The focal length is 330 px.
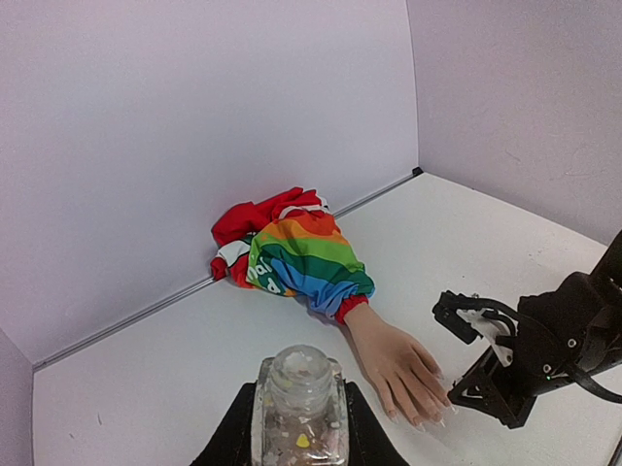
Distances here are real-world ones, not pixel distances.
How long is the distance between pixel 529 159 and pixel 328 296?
1.876 feet

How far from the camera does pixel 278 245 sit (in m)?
0.584

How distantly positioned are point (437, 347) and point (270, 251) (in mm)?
327

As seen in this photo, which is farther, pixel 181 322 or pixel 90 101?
pixel 181 322

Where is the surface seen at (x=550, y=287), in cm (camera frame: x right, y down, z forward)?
(43.2, 10.6, 46.0)

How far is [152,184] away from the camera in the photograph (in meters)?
0.560

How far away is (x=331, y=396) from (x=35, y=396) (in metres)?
0.685

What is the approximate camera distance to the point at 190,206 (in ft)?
2.027

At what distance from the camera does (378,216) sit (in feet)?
2.477

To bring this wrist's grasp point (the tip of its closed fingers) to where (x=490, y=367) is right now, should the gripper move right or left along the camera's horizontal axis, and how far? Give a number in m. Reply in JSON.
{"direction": "right", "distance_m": 0.174}

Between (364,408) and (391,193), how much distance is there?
0.801 metres

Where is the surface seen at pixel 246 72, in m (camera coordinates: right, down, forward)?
(-0.107, -0.294, 0.576)

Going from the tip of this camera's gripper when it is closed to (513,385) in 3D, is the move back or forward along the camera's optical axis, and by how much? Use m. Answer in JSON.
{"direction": "forward", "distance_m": 0.140}

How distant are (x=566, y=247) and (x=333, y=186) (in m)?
0.557

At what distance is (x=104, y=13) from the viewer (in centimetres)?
39.3

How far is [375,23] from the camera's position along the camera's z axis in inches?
26.97

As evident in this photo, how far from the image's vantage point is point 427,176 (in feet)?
2.921

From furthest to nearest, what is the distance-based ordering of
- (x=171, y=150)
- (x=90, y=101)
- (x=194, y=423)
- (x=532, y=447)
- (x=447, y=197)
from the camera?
(x=447, y=197) > (x=171, y=150) > (x=90, y=101) > (x=194, y=423) > (x=532, y=447)

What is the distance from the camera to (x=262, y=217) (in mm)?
641

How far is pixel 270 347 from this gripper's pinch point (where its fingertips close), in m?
0.425

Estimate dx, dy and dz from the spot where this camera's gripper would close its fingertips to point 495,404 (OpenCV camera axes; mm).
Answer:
(169, 104, 135)

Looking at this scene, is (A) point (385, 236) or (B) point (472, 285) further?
(A) point (385, 236)

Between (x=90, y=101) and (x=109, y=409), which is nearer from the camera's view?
(x=109, y=409)

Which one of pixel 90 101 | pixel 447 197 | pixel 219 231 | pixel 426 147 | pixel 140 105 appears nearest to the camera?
pixel 90 101

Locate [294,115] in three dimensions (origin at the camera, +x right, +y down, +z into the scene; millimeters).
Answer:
(-16, -236, 671)

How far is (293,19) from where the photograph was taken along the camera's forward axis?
1.901 feet

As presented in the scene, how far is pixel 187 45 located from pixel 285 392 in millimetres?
587
